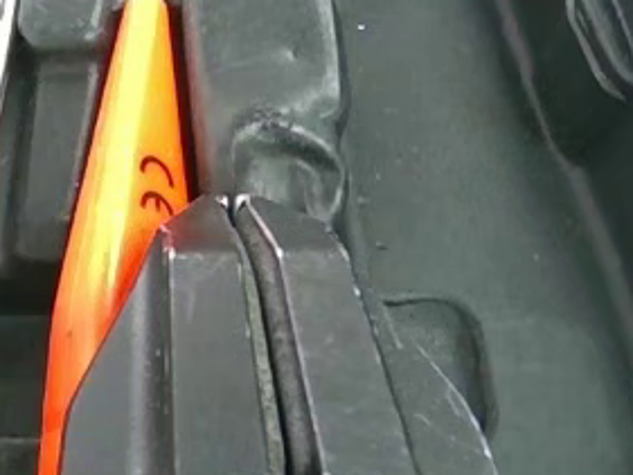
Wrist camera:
Question: Note to self: check how much farther the spot at [134, 23] is from the camera than the spot at [131, 401].
a) 5.2 centimeters b) 2.8 centimeters
Answer: a

Question: For this image, determine the depth of the spot at [97, 64].
a) 33.7 centimeters b) 11.4 centimeters c) 19.6 centimeters
Answer: b

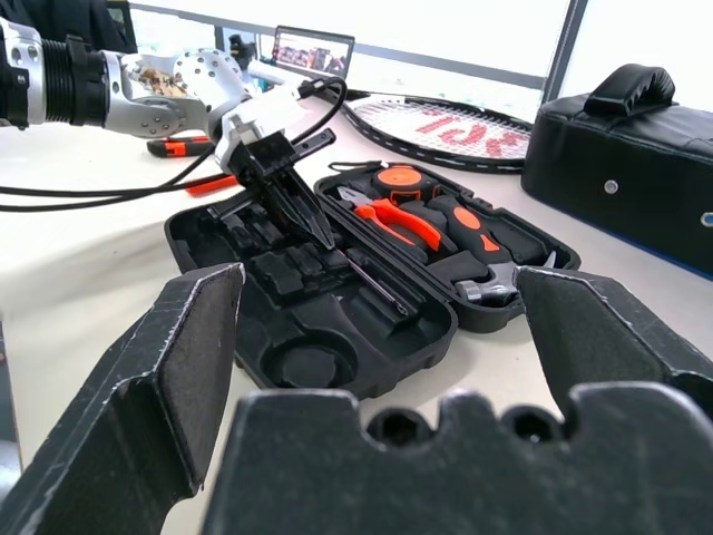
Question: For this image, determine the depth of the spot at [485, 203].
a) 206.5 centimeters b) 43.6 centimeters c) 73.3 centimeters d) 123.0 centimeters
Answer: b

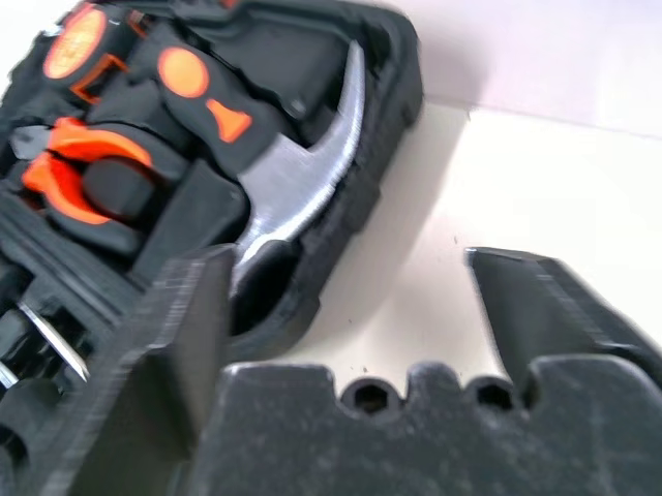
Question: For this image, determine the depth of the spot at [140, 268].
a) 10.8 centimeters b) 7.5 centimeters c) 22.8 centimeters d) 15.7 centimeters
Answer: d

